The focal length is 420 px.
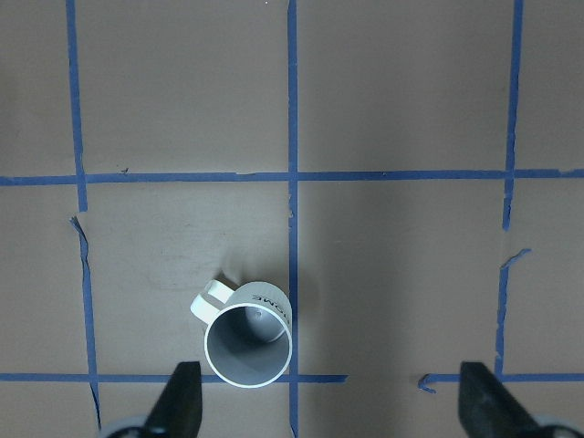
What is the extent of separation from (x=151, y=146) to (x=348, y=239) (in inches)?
9.59

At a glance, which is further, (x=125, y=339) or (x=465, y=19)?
(x=125, y=339)

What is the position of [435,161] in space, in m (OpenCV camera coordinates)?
(0.155, -0.062, 0.467)

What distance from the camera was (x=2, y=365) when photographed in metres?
0.505

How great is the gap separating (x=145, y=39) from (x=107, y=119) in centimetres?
9.6

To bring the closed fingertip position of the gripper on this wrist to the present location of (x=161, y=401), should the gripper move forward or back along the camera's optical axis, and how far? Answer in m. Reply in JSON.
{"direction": "back", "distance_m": 0.041}

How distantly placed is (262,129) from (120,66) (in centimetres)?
16.9

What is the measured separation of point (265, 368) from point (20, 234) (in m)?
0.321

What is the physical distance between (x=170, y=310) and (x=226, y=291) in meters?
0.071

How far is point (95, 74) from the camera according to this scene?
0.463m

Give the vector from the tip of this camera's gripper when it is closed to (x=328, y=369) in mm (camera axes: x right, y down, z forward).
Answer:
(27, 120, 338)

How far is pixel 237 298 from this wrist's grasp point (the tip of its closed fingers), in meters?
0.290

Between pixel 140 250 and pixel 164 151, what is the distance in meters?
0.116

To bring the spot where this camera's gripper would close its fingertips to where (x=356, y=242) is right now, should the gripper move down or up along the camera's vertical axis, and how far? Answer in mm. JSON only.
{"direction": "up", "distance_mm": 31}

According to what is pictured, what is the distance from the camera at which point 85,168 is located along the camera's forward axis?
47.5 cm

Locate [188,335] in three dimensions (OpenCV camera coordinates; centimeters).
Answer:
(-12.7, 13.8, 49.7)

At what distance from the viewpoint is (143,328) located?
49.7cm

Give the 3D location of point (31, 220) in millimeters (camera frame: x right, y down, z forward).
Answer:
(-304, 2, 483)

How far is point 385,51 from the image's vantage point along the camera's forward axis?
0.454m

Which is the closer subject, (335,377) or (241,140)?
(241,140)

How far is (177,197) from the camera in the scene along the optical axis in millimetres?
477

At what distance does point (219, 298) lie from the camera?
0.491 metres

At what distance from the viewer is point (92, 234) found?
0.484 meters

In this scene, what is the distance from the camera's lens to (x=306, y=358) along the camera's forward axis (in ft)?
1.634
